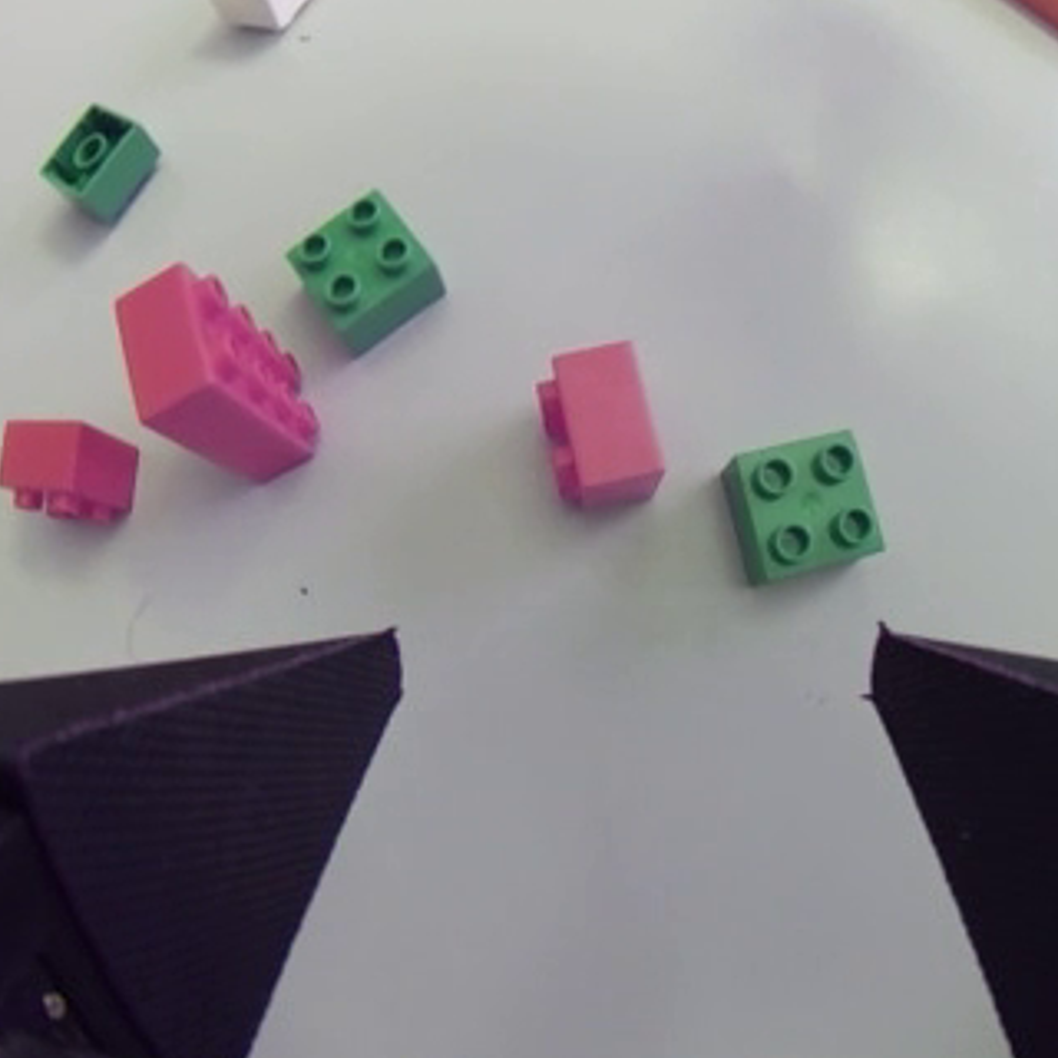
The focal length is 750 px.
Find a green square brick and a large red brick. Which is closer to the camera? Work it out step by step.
Green square brick: at (801, 510), depth: about 17.4 cm
Large red brick: at (216, 371), depth: about 13.4 cm
Depths: 13.4 < 17.4
Closer to the camera: large red brick
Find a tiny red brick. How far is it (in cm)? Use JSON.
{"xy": [64, 467], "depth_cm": 15.5}
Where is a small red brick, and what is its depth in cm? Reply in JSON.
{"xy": [603, 424], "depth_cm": 16.4}
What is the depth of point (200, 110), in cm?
21.5
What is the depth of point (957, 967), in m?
0.165
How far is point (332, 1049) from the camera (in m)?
0.151
